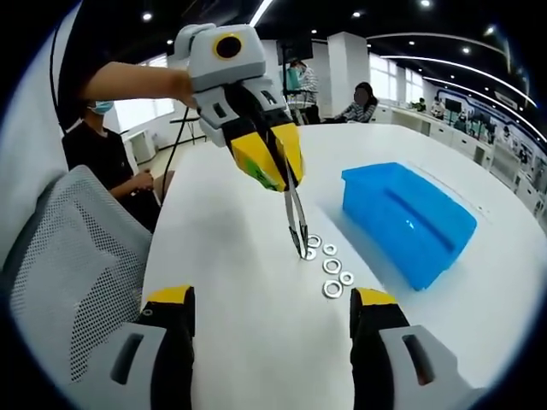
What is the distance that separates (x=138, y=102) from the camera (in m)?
2.85

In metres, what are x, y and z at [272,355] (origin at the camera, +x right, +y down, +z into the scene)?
(-0.002, 0.109, 0.101)

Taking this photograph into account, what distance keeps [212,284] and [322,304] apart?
104 millimetres

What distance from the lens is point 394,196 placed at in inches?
9.48

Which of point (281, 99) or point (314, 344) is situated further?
point (281, 99)

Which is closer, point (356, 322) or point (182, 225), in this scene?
point (356, 322)

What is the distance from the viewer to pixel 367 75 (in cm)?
299.6

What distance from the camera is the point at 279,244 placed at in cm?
19.5

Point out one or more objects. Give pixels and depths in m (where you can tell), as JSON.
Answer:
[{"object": "tweezers", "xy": [297, 214]}, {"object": "washers", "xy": [329, 267], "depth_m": 0.163}]

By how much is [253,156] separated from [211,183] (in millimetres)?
242

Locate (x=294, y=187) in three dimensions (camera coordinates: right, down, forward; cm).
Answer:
(1.3, -1.4, 11.7)

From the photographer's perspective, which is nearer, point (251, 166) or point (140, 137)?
point (251, 166)

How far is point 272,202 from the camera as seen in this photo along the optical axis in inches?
10.24

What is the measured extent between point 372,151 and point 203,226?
1.447 feet

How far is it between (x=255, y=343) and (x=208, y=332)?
4.1cm

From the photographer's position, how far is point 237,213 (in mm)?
245

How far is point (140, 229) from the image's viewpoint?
0.21 m

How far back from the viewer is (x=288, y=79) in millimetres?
1483
